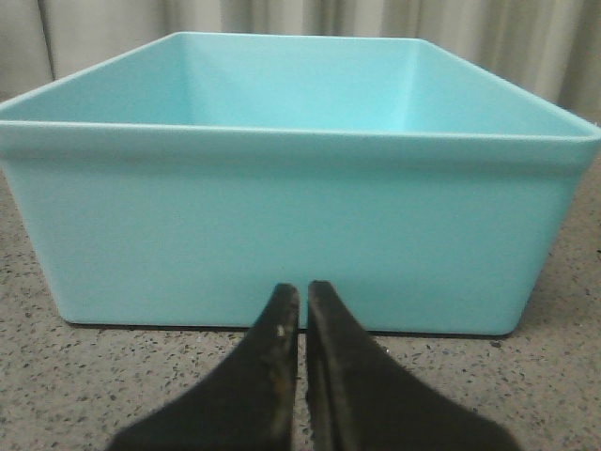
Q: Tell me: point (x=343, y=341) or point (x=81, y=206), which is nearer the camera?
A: Point (x=343, y=341)
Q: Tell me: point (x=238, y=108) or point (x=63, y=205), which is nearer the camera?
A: Point (x=63, y=205)
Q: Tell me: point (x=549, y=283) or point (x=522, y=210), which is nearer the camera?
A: Point (x=522, y=210)
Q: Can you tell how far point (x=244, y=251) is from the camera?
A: About 0.202 m
